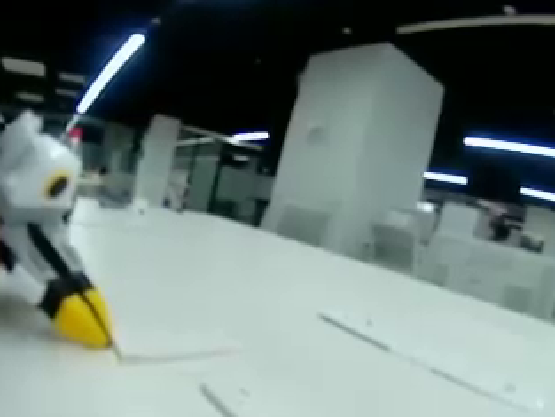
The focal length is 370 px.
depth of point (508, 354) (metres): 0.378
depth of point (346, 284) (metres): 0.652
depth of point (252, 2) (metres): 3.080
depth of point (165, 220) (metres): 1.095
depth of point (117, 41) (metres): 3.961
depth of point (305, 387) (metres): 0.246
